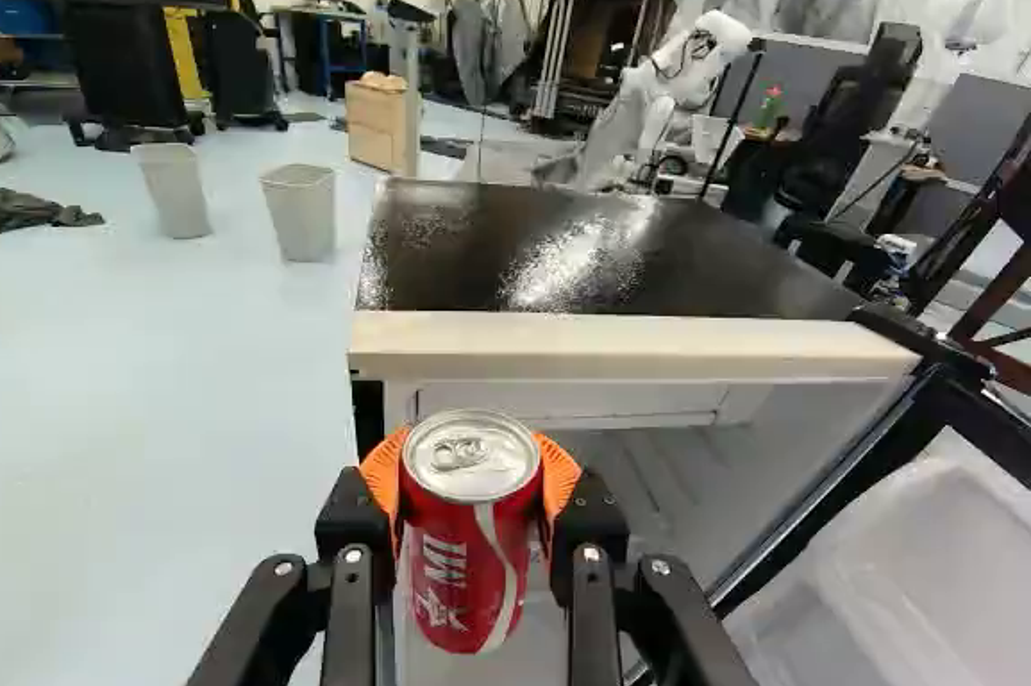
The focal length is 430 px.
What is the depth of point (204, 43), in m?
3.66
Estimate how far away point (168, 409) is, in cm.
127.8
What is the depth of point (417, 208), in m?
0.49
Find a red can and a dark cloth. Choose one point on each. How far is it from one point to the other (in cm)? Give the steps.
Red can: at (469, 461), depth ~ 16.4 cm
Dark cloth: at (4, 209), depth ~ 202.7 cm
Offset in the image plane ~ 246.8 cm
Depth offset = 202.7 - 16.4 = 186.3 cm
Straight-line distance = sqrt(offset in the image plane**2 + depth offset**2) = sqrt(246.8**2 + 186.3**2) = 309.2 cm
